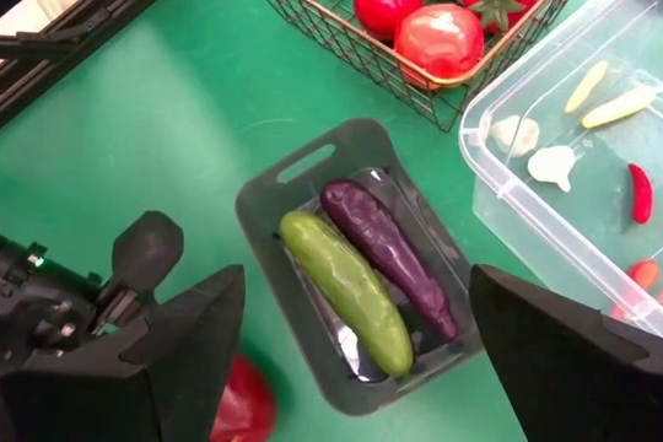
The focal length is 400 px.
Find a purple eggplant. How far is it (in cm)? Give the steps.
Position in the image: (362, 219)
Endpoints: (332, 181), (459, 333)
Apparent size = √((459 − 332)² + (333 − 181)²) = 198 px
Real size ≈ 16.3 cm
Depth = focal length × real size ÷ apparent size = 400 × 16.3 ÷ 198 = 32.9 cm
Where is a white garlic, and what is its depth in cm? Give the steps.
Position in the image: (550, 163)
Endpoints: (548, 181), (554, 146)
Apparent size = √((554 − 548)² + (181 − 146)²) = 36 px
Real size ≈ 3.1 cm
Depth = focal length × real size ÷ apparent size = 400 × 3.1 ÷ 36 = 34.4 cm
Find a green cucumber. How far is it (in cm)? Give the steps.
Position in the image: (340, 271)
Endpoints: (293, 211), (411, 366)
Apparent size = √((411 − 293)² + (366 − 211)²) = 195 px
Real size ≈ 15.9 cm
Depth = focal length × real size ÷ apparent size = 400 × 15.9 ÷ 195 = 32.6 cm
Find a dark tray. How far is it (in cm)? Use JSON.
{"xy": [357, 387], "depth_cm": 32.4}
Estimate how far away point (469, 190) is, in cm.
37.3
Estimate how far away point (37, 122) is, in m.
0.532
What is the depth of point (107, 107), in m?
0.507
